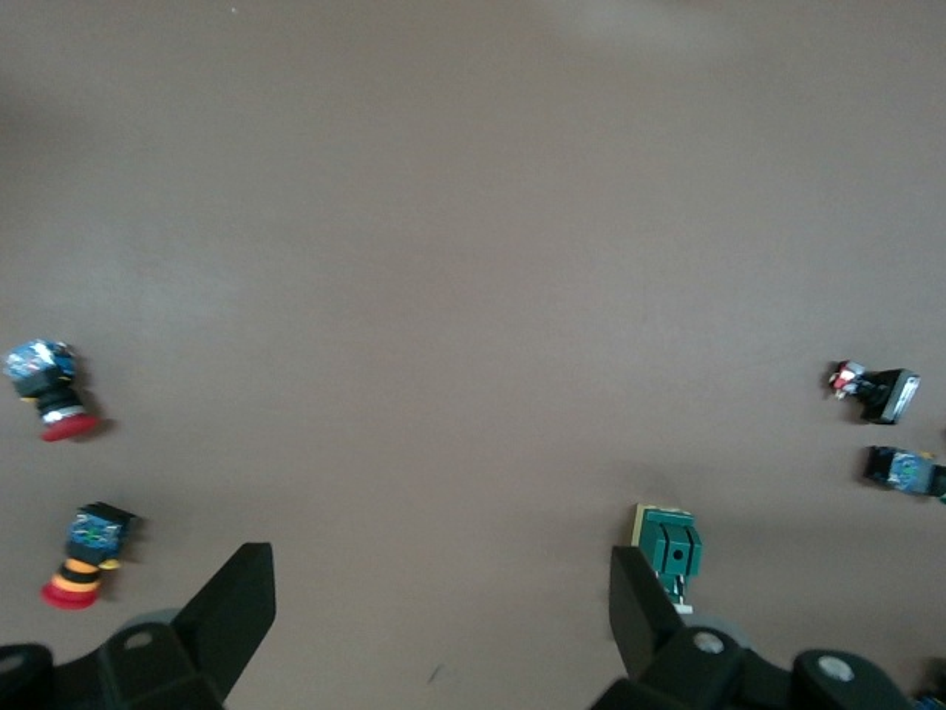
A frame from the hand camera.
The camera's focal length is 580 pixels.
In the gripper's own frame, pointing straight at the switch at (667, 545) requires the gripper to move down.
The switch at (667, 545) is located 0.362m from the end effector's fingertips.
